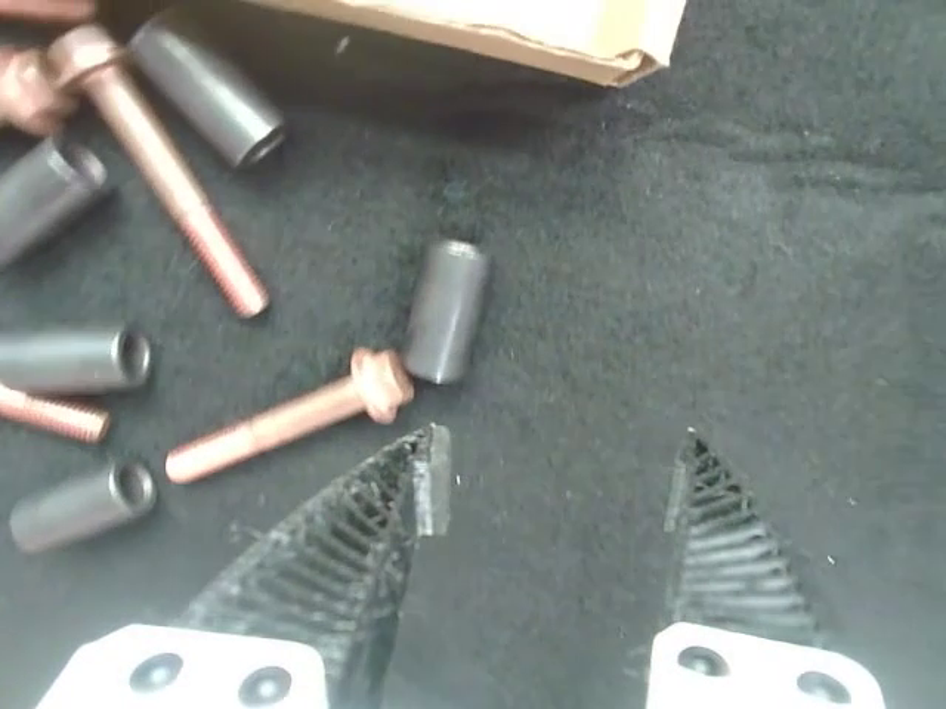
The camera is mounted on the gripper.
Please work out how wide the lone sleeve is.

1.8 centimeters

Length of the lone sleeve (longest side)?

3.9 centimeters

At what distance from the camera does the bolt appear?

18.5 centimeters

